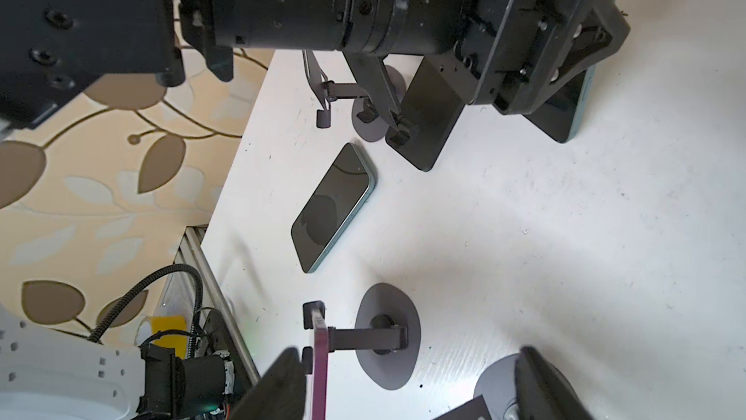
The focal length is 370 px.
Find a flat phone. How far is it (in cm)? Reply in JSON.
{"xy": [334, 208], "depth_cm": 42.1}
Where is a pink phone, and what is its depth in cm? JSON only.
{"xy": [318, 407], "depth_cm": 18.7}
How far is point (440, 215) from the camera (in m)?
0.331
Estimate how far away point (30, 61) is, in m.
0.112
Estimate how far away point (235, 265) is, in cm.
56.0
